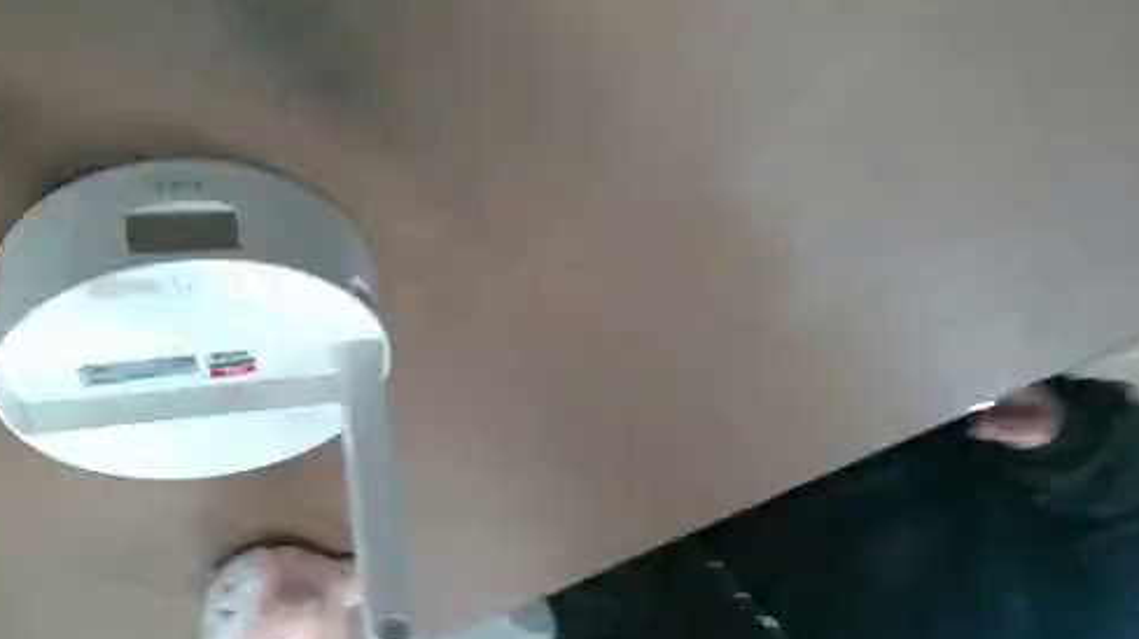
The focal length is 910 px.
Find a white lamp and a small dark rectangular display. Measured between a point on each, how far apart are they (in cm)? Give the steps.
White lamp: at (190, 334), depth ≈ 25.4 cm
Small dark rectangular display: at (201, 229), depth ≈ 23.3 cm
Gap in the image plane ≈ 2.7 cm
Depth gap = 25.4 − 23.3 = 2.1 cm
Distance = √(gap in the image plane² + depth gap²) = √(2.7² + 2.1²) = 3.4 cm
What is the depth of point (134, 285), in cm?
22.9
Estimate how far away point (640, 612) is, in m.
0.841
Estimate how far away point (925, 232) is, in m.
0.361
